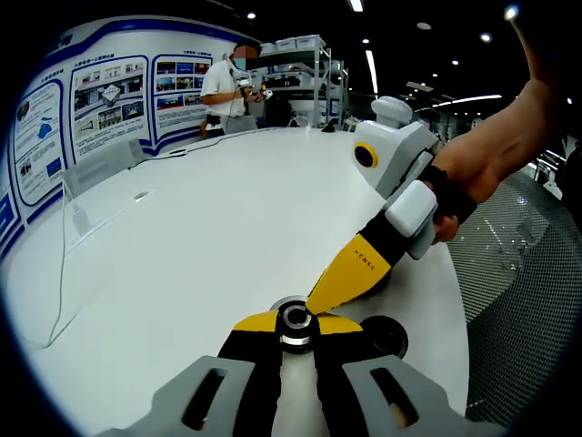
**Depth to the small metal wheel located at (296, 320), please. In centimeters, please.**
11.5

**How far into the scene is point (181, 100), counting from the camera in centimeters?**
168.1

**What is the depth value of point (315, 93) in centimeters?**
192.1

